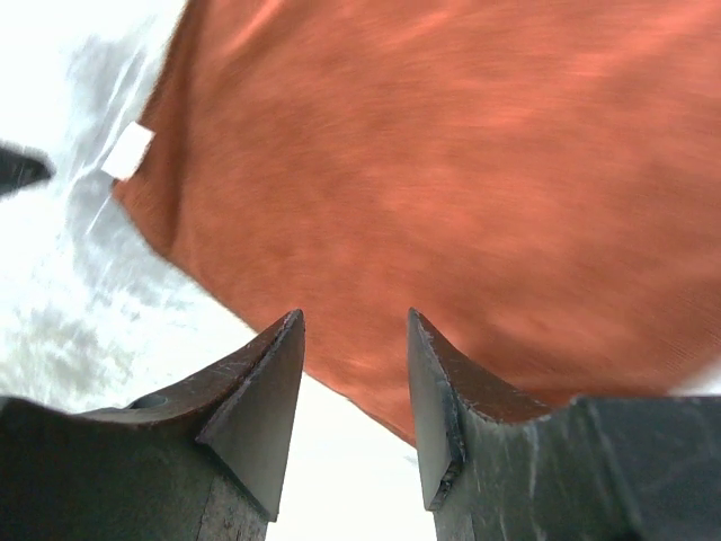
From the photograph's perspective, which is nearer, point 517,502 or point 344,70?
point 517,502

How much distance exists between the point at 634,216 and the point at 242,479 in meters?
0.155

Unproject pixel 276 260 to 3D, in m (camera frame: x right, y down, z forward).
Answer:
(-0.047, -0.004, 0.223)

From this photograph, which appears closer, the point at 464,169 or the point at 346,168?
the point at 464,169

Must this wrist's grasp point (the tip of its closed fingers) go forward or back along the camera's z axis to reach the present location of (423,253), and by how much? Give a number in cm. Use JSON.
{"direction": "forward", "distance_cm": 4.3}

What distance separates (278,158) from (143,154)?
0.085 metres

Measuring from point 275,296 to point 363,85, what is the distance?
4.35 inches

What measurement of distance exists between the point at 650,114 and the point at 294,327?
0.142m

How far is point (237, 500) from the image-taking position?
7.7 centimetres

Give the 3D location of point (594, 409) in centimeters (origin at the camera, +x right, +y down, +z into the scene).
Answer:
(1.7, 1.1, 3.3)

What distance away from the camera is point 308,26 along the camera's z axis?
202 millimetres

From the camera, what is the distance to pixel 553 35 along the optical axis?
0.536 feet

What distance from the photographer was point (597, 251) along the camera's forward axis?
16.6 cm

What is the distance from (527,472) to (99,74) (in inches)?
12.22

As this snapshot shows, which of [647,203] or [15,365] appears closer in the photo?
[647,203]

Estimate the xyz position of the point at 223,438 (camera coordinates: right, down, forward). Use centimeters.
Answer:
(-2.3, 2.7, 7.1)

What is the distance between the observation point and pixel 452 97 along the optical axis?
0.180 m

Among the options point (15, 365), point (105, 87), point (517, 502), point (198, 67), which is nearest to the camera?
point (517, 502)

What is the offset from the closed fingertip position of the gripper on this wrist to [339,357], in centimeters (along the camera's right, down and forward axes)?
(-0.9, 2.5, 6.7)

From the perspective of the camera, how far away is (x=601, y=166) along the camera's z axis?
0.162 metres

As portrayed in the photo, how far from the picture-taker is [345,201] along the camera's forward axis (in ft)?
0.668

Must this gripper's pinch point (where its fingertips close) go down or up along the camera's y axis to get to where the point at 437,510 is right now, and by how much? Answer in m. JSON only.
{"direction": "down", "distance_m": 0.027}

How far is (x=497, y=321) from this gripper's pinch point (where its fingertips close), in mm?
68

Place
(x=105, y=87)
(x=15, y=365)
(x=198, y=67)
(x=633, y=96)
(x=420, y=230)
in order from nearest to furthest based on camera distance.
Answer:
1. (x=633, y=96)
2. (x=420, y=230)
3. (x=198, y=67)
4. (x=105, y=87)
5. (x=15, y=365)

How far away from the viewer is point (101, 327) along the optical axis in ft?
0.943

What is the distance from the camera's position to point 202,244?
24.2 centimetres

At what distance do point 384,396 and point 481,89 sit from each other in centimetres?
14.1
